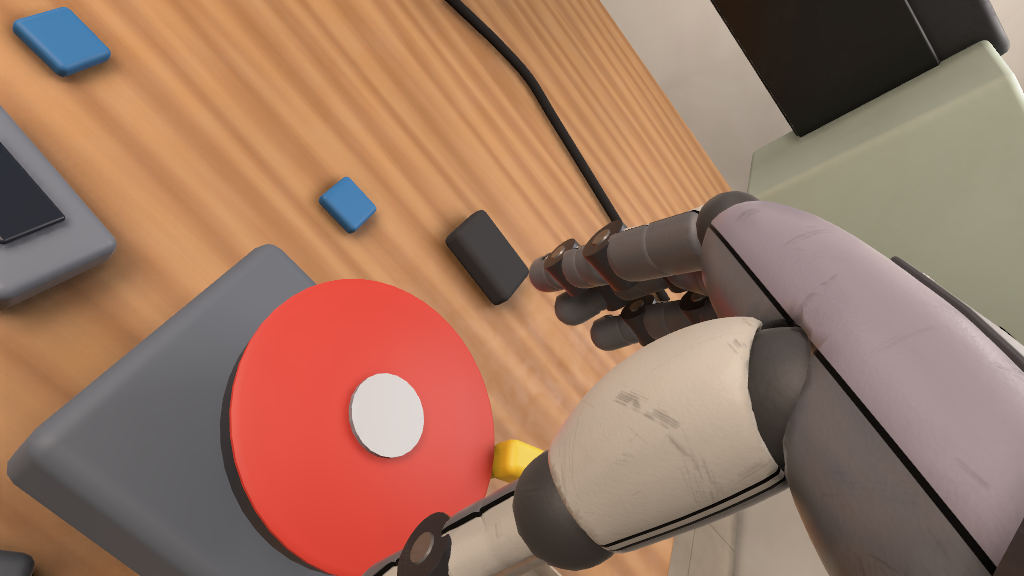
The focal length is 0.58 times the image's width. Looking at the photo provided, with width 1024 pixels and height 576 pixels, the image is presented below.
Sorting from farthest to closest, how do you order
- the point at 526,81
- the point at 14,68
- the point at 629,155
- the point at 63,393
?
the point at 629,155 > the point at 526,81 > the point at 14,68 > the point at 63,393

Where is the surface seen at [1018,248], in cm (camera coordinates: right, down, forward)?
(110.9, -8.6, 131.6)

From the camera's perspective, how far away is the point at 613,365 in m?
0.83

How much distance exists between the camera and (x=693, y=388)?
7.7 centimetres

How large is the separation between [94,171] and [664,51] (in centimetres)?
225.1

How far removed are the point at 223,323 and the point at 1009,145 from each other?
147.9 cm

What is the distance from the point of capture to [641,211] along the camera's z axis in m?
1.07

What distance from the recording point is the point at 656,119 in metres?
1.28

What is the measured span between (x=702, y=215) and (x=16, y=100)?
514 millimetres

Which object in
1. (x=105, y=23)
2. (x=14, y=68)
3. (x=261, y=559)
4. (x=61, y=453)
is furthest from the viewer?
(x=105, y=23)

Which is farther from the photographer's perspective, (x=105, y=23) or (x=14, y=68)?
(x=105, y=23)

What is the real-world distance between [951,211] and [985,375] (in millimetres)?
1567

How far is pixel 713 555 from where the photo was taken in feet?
7.06

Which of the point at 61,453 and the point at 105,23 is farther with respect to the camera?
the point at 105,23

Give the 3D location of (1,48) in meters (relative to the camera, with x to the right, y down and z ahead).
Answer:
(-0.370, -0.173, 0.435)

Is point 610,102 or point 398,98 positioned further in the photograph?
point 610,102

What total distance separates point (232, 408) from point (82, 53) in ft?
1.21

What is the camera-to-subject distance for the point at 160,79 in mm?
514

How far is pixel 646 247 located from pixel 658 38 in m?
2.44

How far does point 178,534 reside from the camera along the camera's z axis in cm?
29.8

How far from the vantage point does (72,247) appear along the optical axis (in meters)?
0.39

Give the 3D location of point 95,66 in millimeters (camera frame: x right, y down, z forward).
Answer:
(-332, -176, 479)

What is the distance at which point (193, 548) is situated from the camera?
30.1 cm
